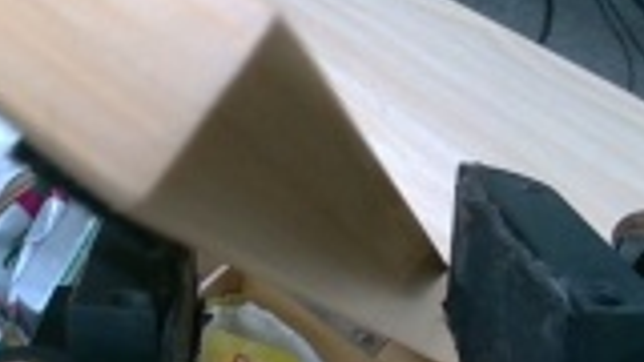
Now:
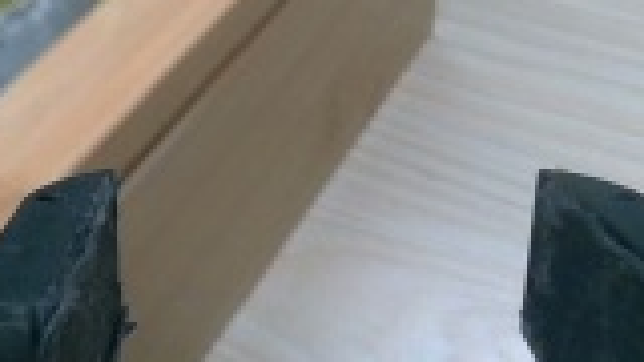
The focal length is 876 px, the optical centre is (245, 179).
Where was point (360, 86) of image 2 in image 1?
out of view
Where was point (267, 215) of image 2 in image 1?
out of view
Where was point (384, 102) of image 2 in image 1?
out of view
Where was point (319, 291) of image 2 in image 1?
out of view
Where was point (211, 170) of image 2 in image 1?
out of view
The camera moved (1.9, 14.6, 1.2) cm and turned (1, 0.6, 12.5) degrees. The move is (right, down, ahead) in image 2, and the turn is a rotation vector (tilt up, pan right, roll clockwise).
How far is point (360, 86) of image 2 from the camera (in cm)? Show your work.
Match in image 1: out of view, so can't triangulate
Depth by eye ≈ 24.9 cm
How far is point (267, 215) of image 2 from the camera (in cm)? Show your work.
Match in image 1: out of view, so can't triangulate
Depth by eye ≈ 22.1 cm
